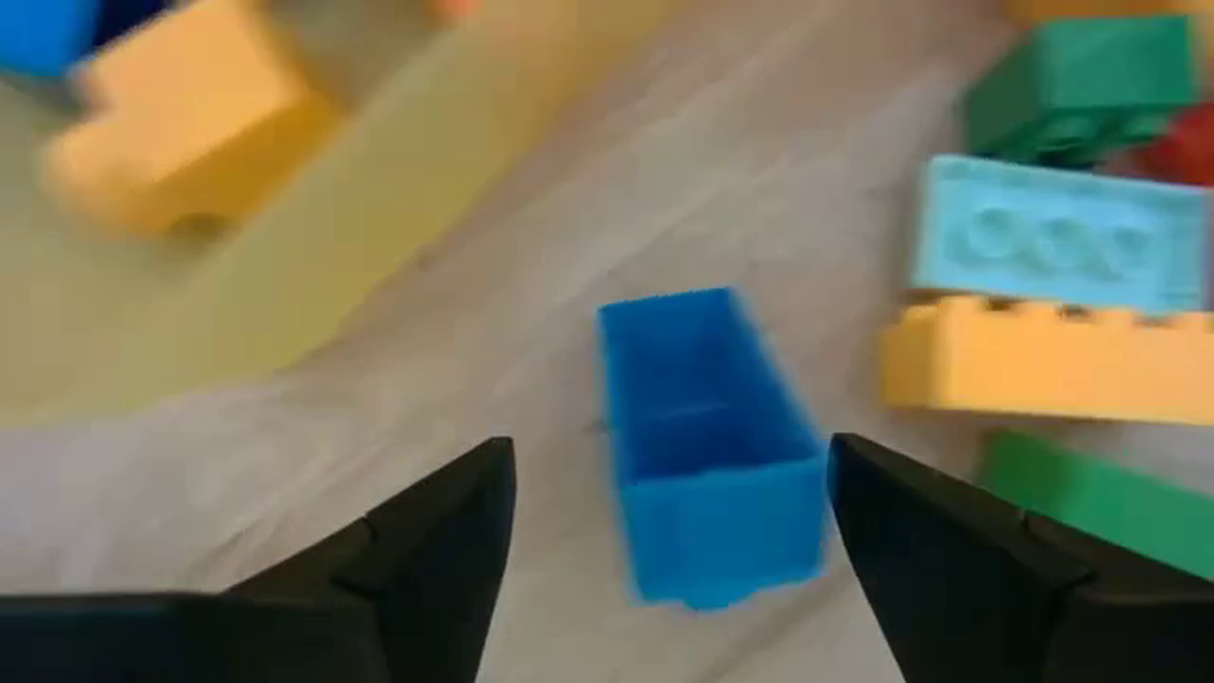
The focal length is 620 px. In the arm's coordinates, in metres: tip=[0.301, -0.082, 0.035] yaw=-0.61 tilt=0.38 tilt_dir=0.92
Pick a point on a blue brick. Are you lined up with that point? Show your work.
Blue brick: at (706, 441)
Spot straight below the gripper: (653, 435)
Error right in the image: about 0.012 m
Error up in the image: about -0.001 m
Image right, in the arm's axes = (cos(yaw), sin(yaw)) = (cos(-0.61), sin(-0.61)) = (0.820, -0.573)
Image up, in the arm's axes = (-sin(yaw), cos(yaw)) = (0.573, 0.820)
Move = error right * image right + error up * image up = 0.012 * (0.820, -0.573) + (-0.001) * (0.573, 0.820) = (0.009, -0.008) m
Target = tip + move = (0.301, -0.082) + (0.009, -0.008) = (0.310, -0.090) m
Distance to move = sqrt(0.009^2 + (-0.008)^2) = 0.012 m
Lined up (within 0.02 m)? 0.012 < 0.02, so yes
